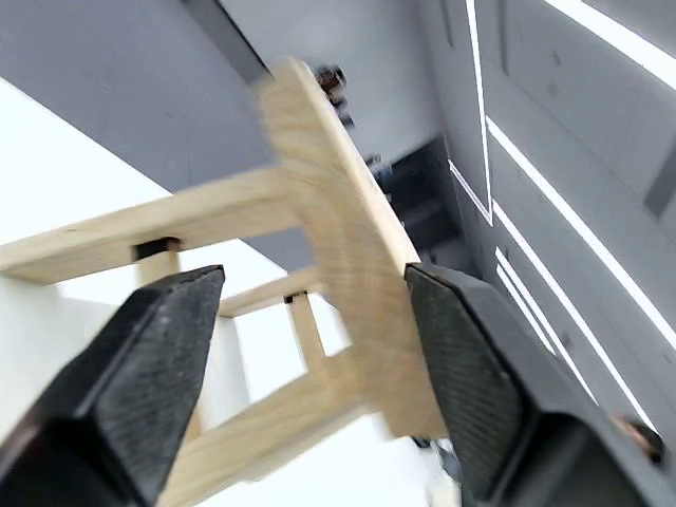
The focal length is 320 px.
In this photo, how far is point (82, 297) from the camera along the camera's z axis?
21.9cm

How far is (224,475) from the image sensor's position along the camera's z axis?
0.122 m

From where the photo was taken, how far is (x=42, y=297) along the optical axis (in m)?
0.197

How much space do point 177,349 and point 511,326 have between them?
0.069m

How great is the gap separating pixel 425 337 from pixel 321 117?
3.66 inches

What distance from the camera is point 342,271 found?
0.360ft

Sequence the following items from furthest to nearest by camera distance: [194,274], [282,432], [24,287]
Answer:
[24,287]
[282,432]
[194,274]

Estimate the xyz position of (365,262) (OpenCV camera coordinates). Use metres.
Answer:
(0.010, -0.002, 0.107)

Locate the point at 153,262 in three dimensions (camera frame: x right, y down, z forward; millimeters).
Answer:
(-88, -2, 156)

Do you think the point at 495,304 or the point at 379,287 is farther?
the point at 379,287

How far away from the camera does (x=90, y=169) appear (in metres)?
0.266

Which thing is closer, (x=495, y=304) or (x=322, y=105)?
(x=495, y=304)

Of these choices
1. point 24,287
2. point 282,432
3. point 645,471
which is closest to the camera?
point 645,471

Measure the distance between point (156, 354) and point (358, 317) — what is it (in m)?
0.057

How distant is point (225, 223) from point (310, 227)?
5.8cm

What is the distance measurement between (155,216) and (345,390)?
119mm

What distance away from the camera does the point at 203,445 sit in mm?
128

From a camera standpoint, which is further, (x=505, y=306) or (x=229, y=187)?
(x=229, y=187)

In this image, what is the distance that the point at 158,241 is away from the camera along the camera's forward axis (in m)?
0.159

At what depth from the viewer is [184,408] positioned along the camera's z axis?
7.5cm

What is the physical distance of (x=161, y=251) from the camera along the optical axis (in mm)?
157

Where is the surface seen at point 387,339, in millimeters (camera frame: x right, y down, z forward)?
(16, 22, 96)
